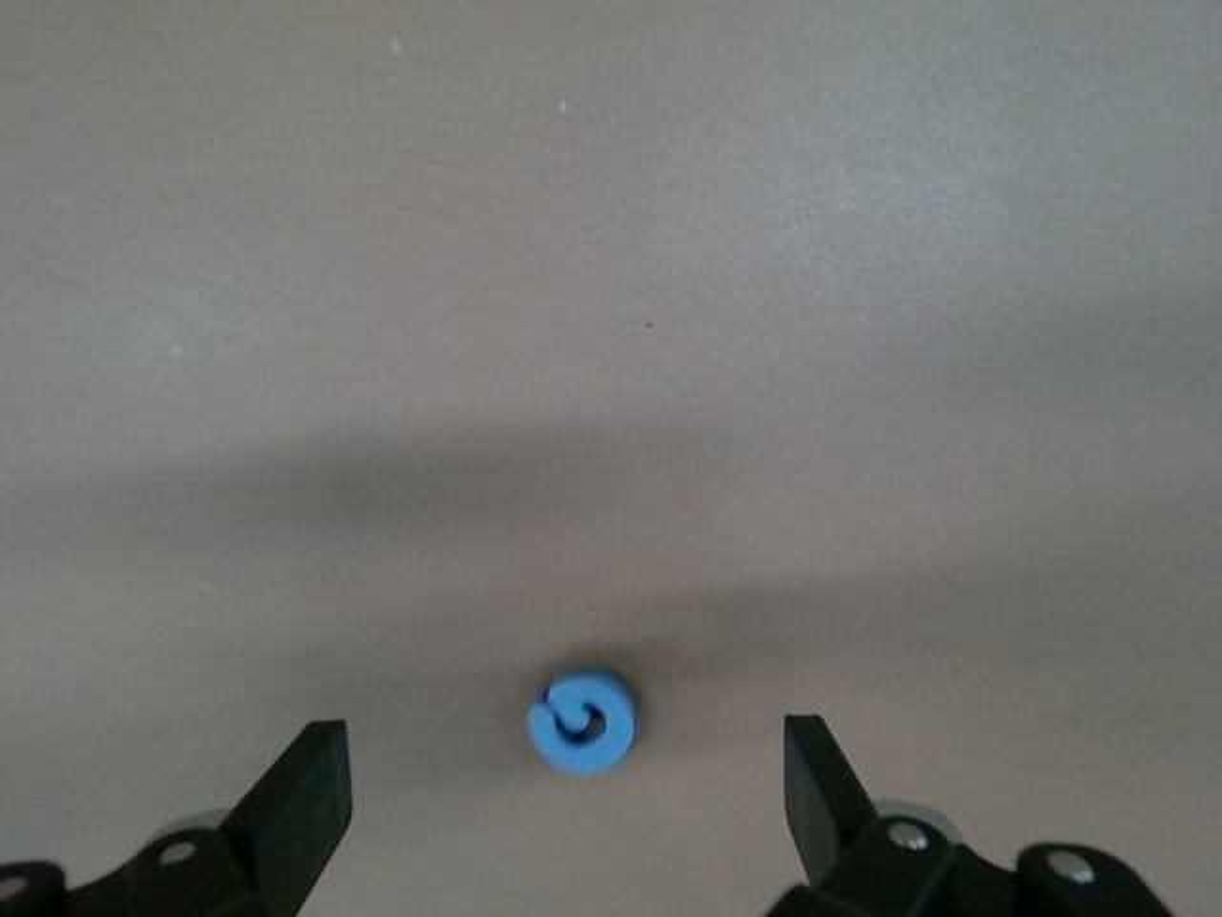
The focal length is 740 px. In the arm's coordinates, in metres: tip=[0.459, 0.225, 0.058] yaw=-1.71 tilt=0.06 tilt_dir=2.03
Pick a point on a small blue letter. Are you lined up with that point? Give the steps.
Small blue letter: at (581, 719)
Spot straight below the gripper: (589, 622)
Error right in the picture ≈ -0.003 m
Error up in the picture ≈ -0.029 m
Picture right, in the arm's axes = (cos(yaw), sin(yaw)) = (cos(-1.71), sin(-1.71)) = (-0.139, -0.990)
Picture up, in the arm's axes = (-sin(yaw), cos(yaw)) = (0.990, -0.139)
Move = error right · picture right + error up · picture up = -0.003 · (-0.139, -0.990) + (-0.029) · (0.990, -0.139) = (-0.028, 0.007) m
Target = tip + move = (0.459, 0.225) + (-0.028, 0.007) = (0.431, 0.232) m
Distance to move = √((-0.028)² + 0.007²) = 0.029 m
Lined up (within 0.02 m)? 0.029 ≥ 0.02, so no
